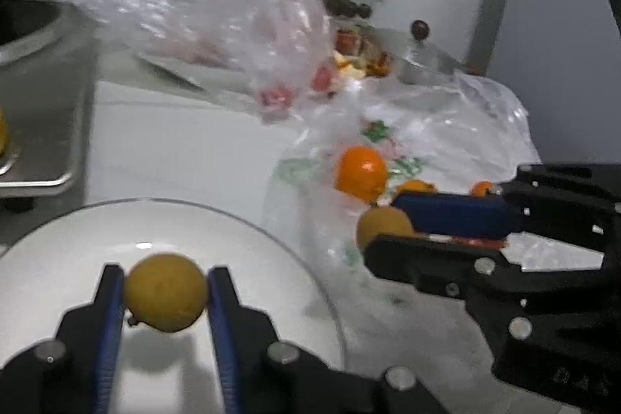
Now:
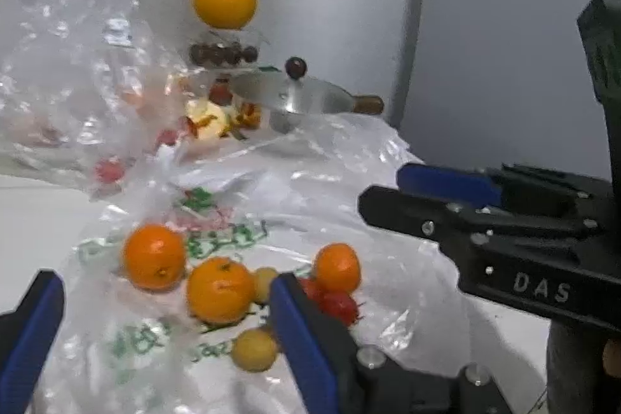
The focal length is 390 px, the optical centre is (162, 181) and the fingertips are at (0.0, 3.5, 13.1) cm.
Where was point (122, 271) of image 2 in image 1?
[341, 185]
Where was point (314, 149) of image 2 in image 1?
[463, 101]
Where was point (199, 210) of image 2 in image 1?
[376, 140]
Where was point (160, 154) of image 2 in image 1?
[350, 85]
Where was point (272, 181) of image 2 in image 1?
[426, 124]
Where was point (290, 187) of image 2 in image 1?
[437, 132]
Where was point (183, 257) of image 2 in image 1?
[385, 178]
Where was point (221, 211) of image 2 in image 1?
[394, 144]
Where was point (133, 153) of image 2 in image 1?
[300, 83]
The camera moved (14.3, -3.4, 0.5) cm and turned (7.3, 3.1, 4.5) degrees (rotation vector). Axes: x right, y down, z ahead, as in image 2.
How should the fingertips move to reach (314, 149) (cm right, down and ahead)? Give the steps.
Same point in image 1: (463, 101)
Lens distortion: too large to triangulate
Depth by eye: about 30.6 cm
Right of the camera: about 12.7 cm
Down from the camera: about -2.7 cm
From the fingertips = (right, down, depth) - fingertips = (12.7, -2.7, 30.6) - (0.0, 3.5, 13.1) = (12.7, -6.2, 17.5) cm
Is that point where the fingertips would close? no
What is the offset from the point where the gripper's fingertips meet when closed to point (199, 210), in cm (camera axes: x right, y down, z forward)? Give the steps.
Same point in image 1: (376, 140)
Lens distortion: too large to triangulate
Depth by eye: about 31.7 cm
Right of the camera = (x - centre x) * depth / focal length = (199 - 162) * 31.7 / 390 = 3.0 cm
Down from the camera = (y - centre y) * depth / focal length = (210 - 181) * 31.7 / 390 = 2.4 cm
From the fingertips = (right, down, depth) - fingertips = (3.0, 2.4, 31.7) - (0.0, 3.5, 13.1) = (3.0, -1.1, 18.6) cm
Is that point where the fingertips would close? no
